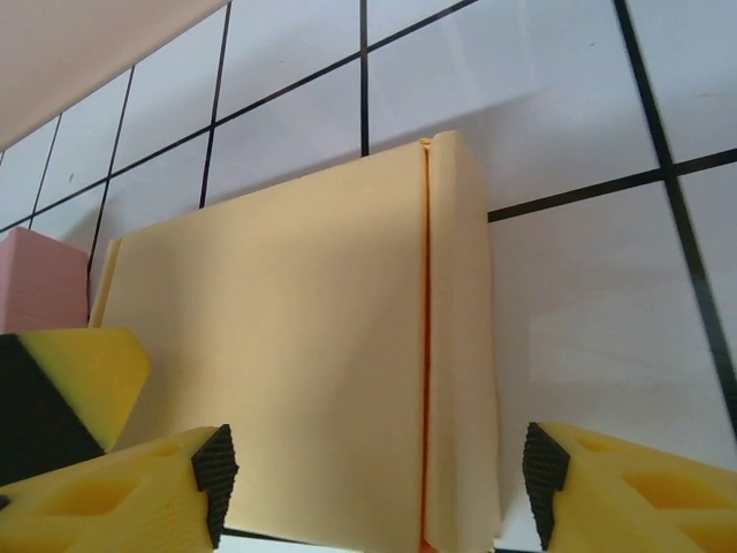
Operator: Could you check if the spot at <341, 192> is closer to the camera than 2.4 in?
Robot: nope
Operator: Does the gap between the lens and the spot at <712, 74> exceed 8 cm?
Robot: yep
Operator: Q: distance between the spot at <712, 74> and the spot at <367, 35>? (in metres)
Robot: The distance separating the spot at <712, 74> and the spot at <367, 35> is roughly 0.140 m.
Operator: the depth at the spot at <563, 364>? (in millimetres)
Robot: The estimated depth of the spot at <563, 364> from the camera is 127 mm.
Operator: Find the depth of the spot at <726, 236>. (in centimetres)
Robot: From the viewpoint of this photo, the spot at <726, 236> is 11.6 cm away.
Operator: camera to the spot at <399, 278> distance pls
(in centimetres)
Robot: The spot at <399, 278> has a depth from the camera of 11.3 cm.
